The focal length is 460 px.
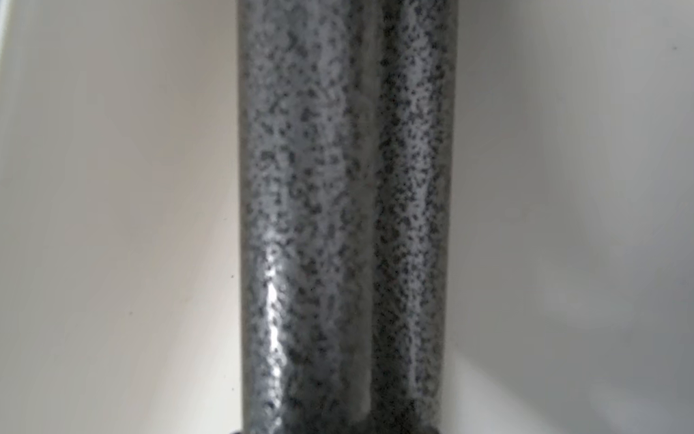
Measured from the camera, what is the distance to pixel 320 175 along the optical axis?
0.06 metres

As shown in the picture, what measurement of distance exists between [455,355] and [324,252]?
71mm

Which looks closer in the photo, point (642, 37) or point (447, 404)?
point (642, 37)

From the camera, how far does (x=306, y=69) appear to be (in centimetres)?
6.0

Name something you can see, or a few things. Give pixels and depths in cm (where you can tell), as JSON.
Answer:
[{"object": "box", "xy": [90, 213]}, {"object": "hoe", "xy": [303, 141], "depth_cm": 6.1}]

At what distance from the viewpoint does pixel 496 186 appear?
113mm

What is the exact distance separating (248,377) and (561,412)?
0.265ft

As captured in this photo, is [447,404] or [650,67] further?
[447,404]

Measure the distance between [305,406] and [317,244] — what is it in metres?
0.02

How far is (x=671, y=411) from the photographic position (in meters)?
0.10

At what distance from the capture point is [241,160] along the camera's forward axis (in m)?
0.07

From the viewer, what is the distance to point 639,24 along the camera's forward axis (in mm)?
97

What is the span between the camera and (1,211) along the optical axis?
79mm

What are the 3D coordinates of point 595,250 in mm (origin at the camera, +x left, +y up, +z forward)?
(-55, -7, 105)

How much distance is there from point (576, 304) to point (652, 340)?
0.051 feet

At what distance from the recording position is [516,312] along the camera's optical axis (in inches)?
4.47

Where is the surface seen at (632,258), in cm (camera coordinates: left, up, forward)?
(-6.2, -0.8, 10.3)
